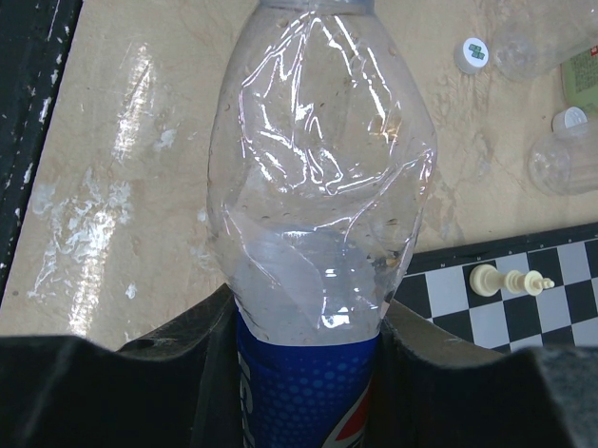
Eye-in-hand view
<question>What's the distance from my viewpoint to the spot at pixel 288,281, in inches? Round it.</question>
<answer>roughly 3 inches</answer>
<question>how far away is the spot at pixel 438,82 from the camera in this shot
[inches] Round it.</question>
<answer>roughly 13 inches</answer>
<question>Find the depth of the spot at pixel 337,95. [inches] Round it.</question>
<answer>roughly 3 inches</answer>
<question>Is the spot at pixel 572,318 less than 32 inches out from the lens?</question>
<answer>yes</answer>
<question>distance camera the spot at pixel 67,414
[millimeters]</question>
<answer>roughly 36 millimeters</answer>
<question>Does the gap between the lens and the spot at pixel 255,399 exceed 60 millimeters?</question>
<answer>yes</answer>
